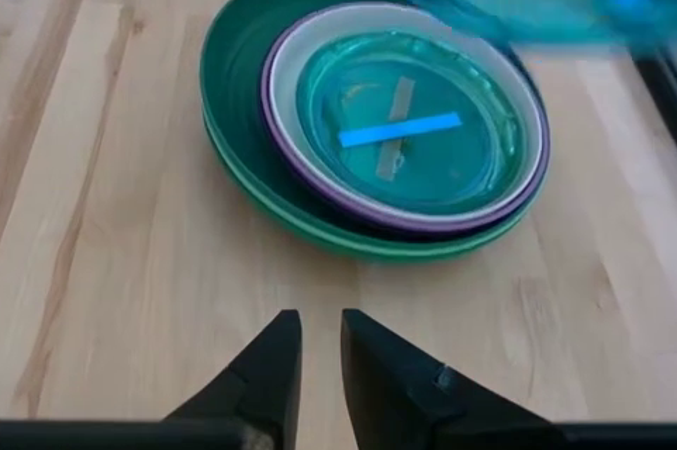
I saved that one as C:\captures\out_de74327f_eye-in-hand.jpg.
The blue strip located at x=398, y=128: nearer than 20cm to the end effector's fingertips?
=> No.
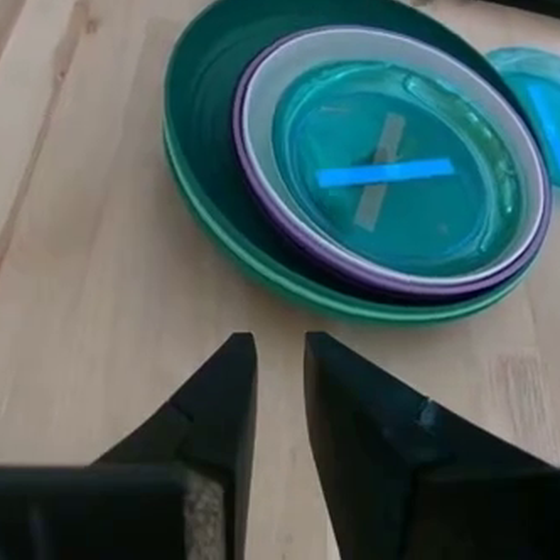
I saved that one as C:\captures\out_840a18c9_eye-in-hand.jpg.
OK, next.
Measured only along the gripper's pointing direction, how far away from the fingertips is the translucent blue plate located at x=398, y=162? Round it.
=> Roughly 24cm ahead of the tips.
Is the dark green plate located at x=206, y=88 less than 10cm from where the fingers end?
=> No.
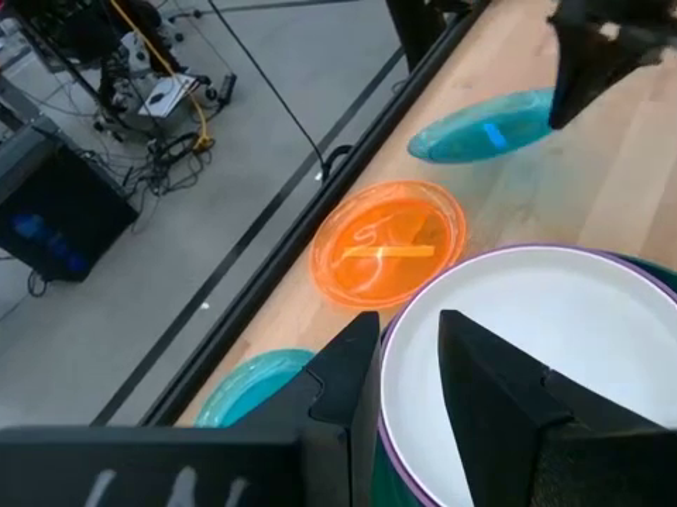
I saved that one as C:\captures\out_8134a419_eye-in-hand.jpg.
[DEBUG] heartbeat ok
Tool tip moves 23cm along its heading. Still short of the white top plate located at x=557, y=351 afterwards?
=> No.
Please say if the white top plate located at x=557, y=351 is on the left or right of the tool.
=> The answer is right.
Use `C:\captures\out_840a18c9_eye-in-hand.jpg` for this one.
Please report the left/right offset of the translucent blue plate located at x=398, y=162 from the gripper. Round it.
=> Just about 10cm right.
